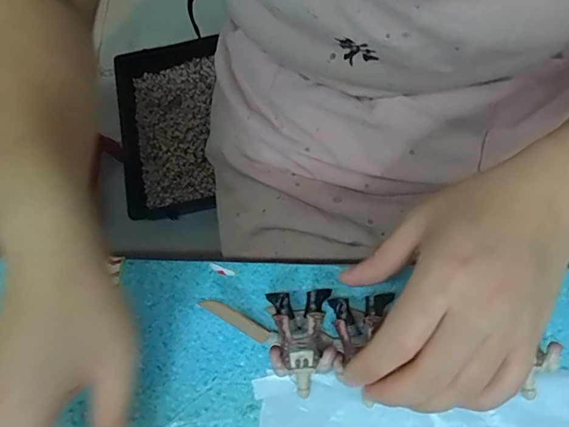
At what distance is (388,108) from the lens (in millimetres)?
361

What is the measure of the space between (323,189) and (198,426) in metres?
0.242

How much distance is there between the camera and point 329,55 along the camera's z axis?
0.325 m

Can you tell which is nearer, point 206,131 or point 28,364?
point 28,364

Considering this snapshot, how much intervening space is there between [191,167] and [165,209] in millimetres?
117

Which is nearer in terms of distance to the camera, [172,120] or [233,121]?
[233,121]

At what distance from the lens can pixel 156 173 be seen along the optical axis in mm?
1073

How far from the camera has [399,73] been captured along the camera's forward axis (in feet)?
1.070

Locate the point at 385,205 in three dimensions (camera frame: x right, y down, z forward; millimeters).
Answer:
(95, -7, 417)

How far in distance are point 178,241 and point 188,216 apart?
0.212 feet

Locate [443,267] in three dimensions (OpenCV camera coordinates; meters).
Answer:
(0.073, 0.025, 0.202)

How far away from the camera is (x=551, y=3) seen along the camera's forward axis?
22.6 centimetres

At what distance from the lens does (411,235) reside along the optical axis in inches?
9.39

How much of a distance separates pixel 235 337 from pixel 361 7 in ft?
0.678

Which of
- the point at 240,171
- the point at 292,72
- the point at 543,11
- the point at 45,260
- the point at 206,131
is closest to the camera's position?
the point at 45,260

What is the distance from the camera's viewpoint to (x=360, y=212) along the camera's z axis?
1.378 ft

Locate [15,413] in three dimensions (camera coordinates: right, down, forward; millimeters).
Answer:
(-104, 77, 171)

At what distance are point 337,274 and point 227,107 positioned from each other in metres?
0.259

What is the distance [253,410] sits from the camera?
0.258 meters

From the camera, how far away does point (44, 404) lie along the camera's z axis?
0.178m

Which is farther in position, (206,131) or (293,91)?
(206,131)

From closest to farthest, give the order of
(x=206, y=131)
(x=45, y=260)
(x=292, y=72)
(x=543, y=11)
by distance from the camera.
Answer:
1. (x=45, y=260)
2. (x=543, y=11)
3. (x=292, y=72)
4. (x=206, y=131)

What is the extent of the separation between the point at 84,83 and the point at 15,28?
49 mm
